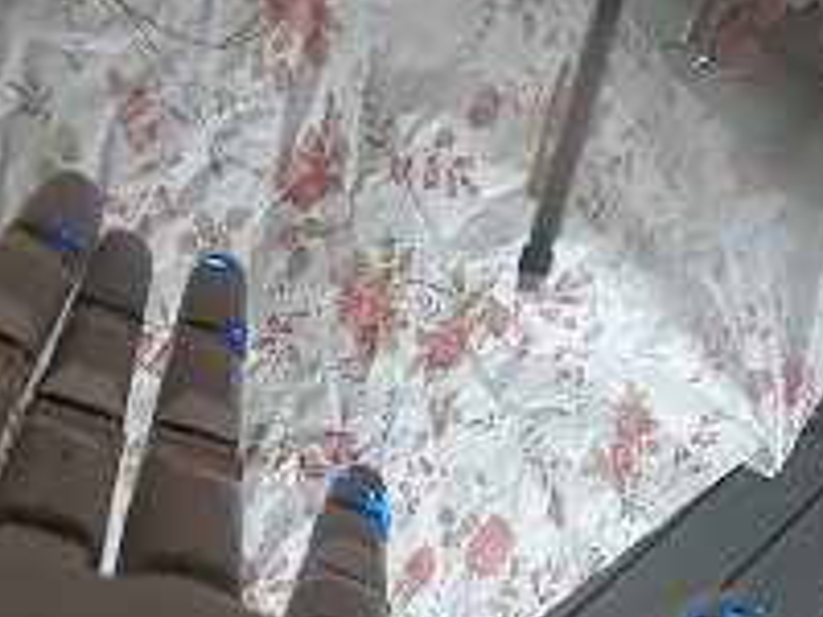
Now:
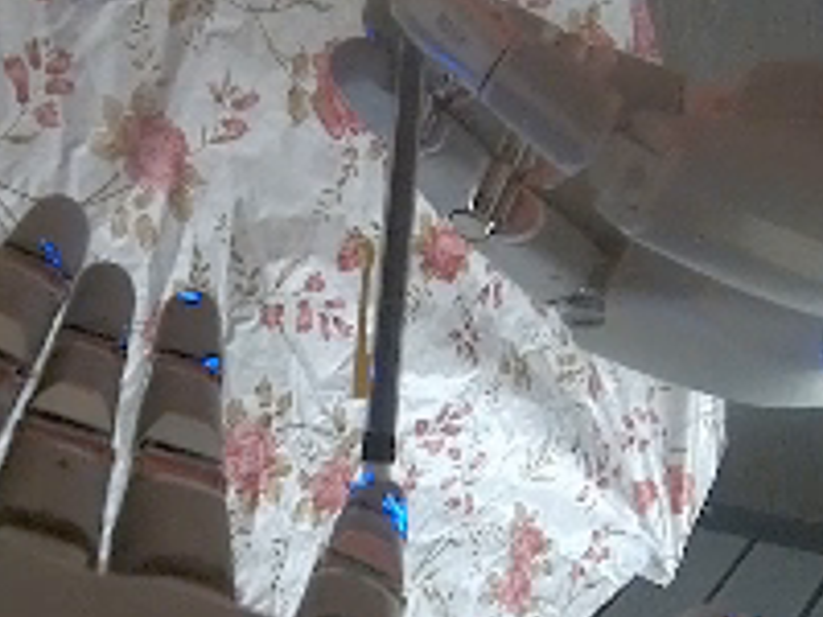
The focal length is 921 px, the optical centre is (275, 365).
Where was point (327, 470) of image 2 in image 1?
[443, 330]
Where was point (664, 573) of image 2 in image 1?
[771, 465]
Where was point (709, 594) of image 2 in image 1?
[811, 498]
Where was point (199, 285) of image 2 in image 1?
[331, 134]
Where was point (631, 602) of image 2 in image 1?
[733, 492]
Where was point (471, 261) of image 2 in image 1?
[607, 125]
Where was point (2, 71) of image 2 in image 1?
out of view
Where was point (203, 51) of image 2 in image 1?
out of view
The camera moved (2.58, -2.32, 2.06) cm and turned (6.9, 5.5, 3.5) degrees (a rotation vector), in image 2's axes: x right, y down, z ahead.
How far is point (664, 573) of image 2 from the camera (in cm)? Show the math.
Same point in image 1: (771, 465)
Lens distortion: small, but non-square pixels can throw off triangulation
Depth by eye ~ 121.3 cm
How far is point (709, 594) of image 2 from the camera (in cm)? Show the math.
Same point in image 1: (811, 498)
Lens distortion: small, but non-square pixels can throw off triangulation
Depth by eye ~ 223.8 cm
